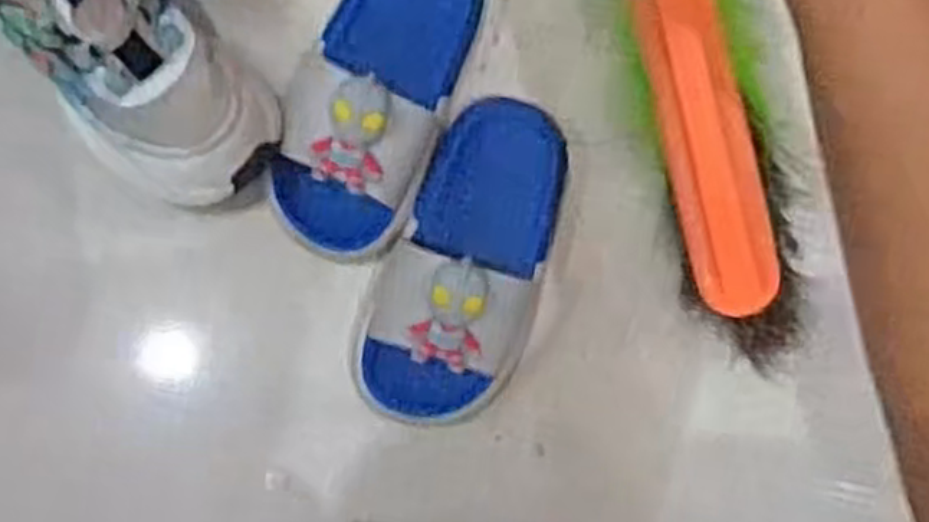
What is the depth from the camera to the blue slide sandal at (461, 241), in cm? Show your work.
Edges: (505, 97), (422, 425)
Actual size across the view ≈ 17.2 cm
Size in pixels = √((505 − 422)² + (425 − 97)²) = 338 px
Focal length ≈ 1090 px
Depth = focal length × actual size ÷ size in pixels = 1090 × 17.2 ÷ 338 = 55.5 cm
